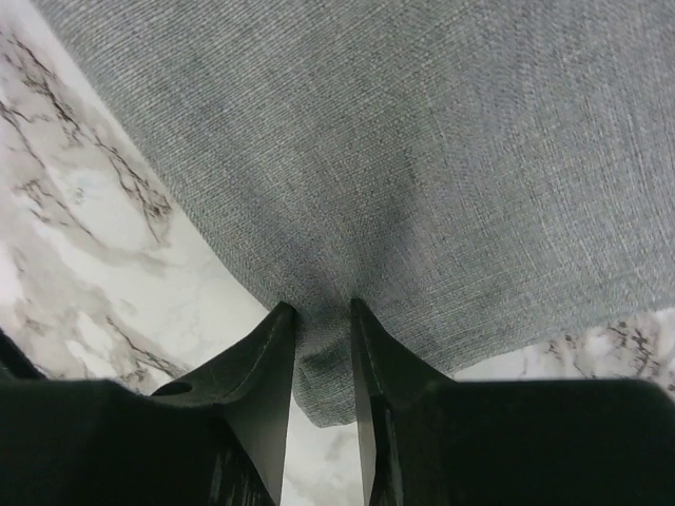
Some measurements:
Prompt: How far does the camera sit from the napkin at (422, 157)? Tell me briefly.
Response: The camera is 4.6 inches from the napkin at (422, 157).

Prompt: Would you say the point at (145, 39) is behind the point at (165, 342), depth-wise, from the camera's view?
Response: No.

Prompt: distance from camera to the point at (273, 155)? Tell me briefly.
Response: 4.8 inches, roughly.

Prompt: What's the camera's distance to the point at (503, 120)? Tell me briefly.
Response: About 4.3 inches.

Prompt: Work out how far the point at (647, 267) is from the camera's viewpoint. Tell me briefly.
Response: Depth: 5.0 inches.

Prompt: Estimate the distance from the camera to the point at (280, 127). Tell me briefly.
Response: 4.6 inches.

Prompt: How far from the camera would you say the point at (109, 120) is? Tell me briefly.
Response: It's about 5.2 inches away.

